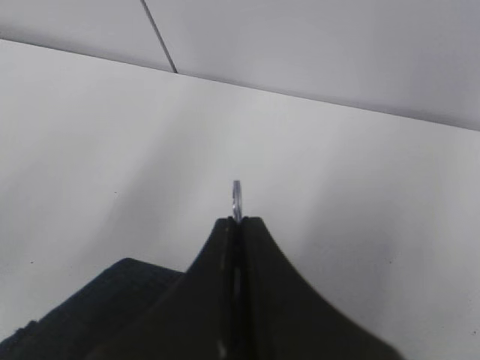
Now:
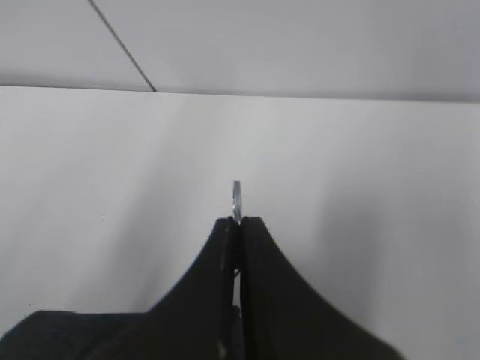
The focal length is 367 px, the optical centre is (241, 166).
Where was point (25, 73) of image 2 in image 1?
[44, 33]
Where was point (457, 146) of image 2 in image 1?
[462, 169]
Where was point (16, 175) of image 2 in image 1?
[25, 133]
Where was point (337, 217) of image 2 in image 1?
[341, 219]
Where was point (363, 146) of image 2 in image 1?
[373, 156]
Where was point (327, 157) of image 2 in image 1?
[338, 161]
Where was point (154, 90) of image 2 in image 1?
[176, 71]
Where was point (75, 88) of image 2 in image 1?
[93, 56]
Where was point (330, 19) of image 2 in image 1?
[364, 30]
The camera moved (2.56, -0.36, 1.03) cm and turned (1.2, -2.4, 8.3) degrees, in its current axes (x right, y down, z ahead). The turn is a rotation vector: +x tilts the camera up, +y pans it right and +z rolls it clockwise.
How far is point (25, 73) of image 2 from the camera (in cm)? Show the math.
Same point in image 1: (44, 33)
Lens distortion: small
Corrected for the turn = (44, 33) rotated by (-1.2, 2.4, -8.3) degrees = (49, 72)
Shift in x = 49 - 25 = 24 px
Pixels from centre = 49 - 241 = -192 px
Depth = (focal length * move right - pixels from centre * move ahead) / shift = (367 * 2.56 - (-192) * 1.03) / 24 = (939.52 - (-197.76)) / 24 = 1137.28 / 24 = 47.4 cm
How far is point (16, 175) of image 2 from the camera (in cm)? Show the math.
Same point in image 1: (25, 133)
Lens distortion: small
Corrected for the turn = (25, 133) rotated by (-1.2, 2.4, -8.3) degrees = (43, 171)
Shift in x = 43 - 16 = 27 px
Pixels from centre = 43 - 241 = -198 px
Depth = (focal length * move right - pixels from centre * move ahead) / shift = (367 * 2.56 - (-198) * 1.03) / 27 = (939.52 - (-203.94)) / 27 = 1143.46 / 27 = 42.4 cm
